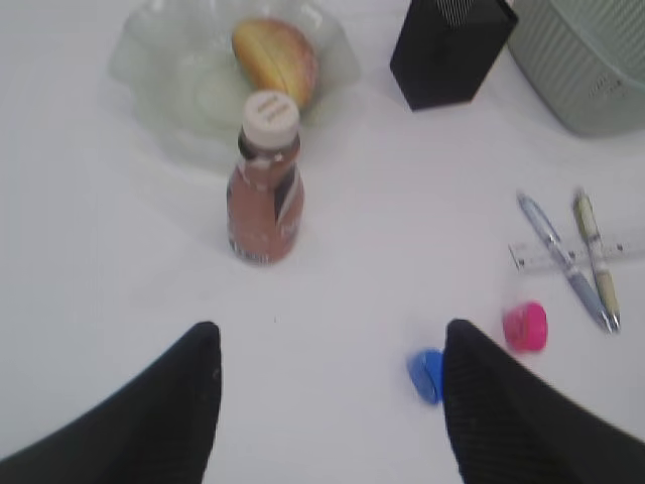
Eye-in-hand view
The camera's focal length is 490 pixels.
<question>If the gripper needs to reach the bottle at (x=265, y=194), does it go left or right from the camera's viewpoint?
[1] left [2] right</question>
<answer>[1]</answer>
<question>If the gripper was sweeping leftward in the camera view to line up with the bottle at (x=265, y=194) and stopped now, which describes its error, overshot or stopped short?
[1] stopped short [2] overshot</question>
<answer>[1]</answer>
